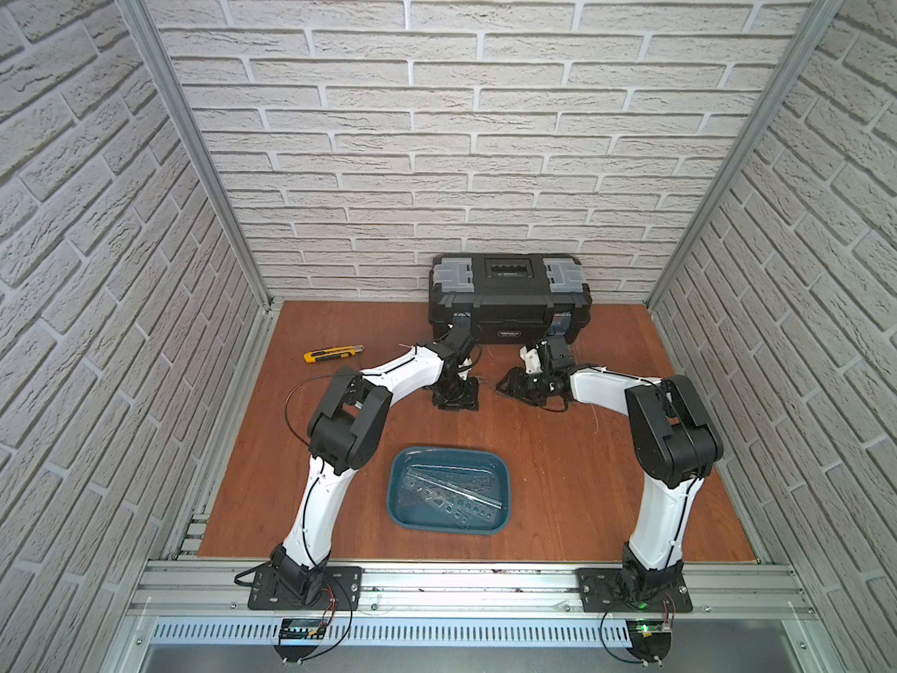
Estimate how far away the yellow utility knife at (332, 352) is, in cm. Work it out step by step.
Physical span ≈ 16.2 cm
Edges: (302, 357), (363, 348)
Span in the image = √((363 - 302)² + (357 - 348)²) = 62 px
Focal length ≈ 410 px
Depth = focal length × physical span / span in the image = 410 × 16.2 / 62 = 107.1 cm
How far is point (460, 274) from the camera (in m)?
1.04
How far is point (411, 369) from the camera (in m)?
0.67
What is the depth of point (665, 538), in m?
0.61
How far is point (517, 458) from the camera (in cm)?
92.5
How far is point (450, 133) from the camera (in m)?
0.88
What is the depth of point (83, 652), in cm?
64.0
